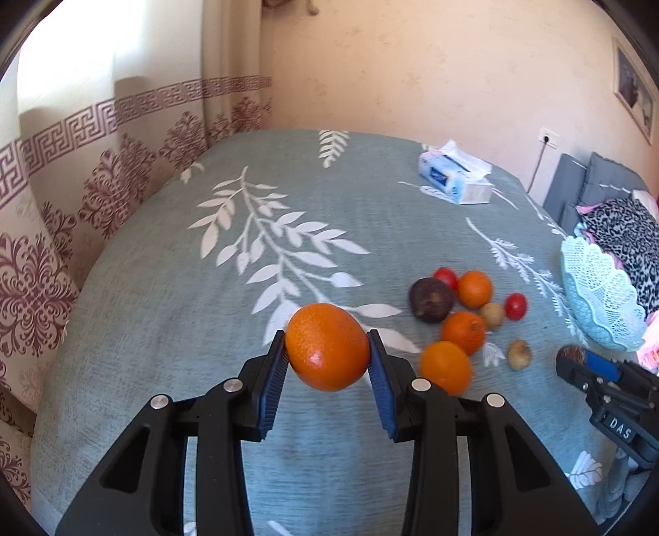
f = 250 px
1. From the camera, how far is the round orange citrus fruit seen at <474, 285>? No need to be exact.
21 cm
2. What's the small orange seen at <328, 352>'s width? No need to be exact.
3 cm
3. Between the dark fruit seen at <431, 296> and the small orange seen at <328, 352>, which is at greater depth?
the dark fruit
